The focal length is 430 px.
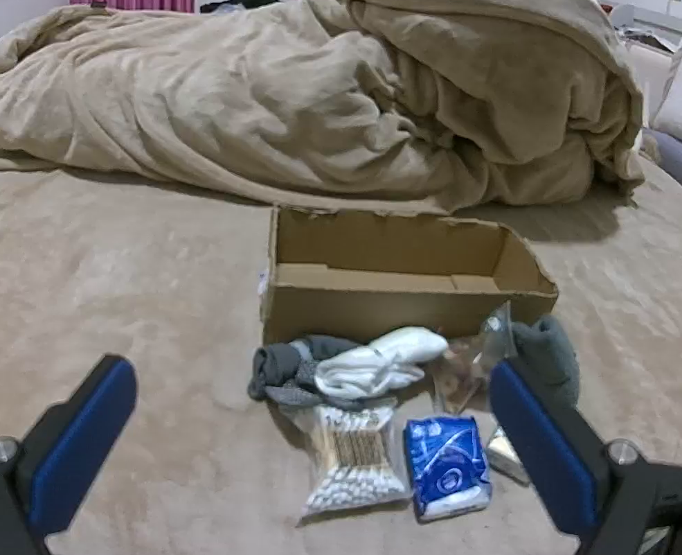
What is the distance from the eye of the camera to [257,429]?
28.9 centimetres

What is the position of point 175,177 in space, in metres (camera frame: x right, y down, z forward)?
(-0.222, -0.133, 0.529)

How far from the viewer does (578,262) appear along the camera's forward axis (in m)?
0.523

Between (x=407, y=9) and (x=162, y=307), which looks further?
(x=407, y=9)

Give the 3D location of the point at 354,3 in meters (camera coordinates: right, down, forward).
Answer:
(0.028, -0.412, 0.549)

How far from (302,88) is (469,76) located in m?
0.203

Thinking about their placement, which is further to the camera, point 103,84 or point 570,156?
point 570,156

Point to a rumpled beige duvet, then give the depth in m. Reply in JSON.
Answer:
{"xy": [313, 100], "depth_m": 0.476}

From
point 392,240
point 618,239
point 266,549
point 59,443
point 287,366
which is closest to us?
point 59,443

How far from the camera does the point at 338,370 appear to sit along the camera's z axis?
29.1 centimetres

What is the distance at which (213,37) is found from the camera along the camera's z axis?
634 millimetres

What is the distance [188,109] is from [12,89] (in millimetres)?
353

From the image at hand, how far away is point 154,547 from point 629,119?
2.521 feet

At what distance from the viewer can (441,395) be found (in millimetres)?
321

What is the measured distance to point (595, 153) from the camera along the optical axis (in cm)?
63.9

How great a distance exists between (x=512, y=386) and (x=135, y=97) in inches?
23.09

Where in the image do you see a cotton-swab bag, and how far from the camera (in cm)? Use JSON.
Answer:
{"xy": [355, 460], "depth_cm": 25.2}

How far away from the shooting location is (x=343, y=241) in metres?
0.424

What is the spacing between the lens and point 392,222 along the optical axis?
0.419 metres

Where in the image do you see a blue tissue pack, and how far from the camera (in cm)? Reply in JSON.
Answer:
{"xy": [449, 467], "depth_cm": 26.8}
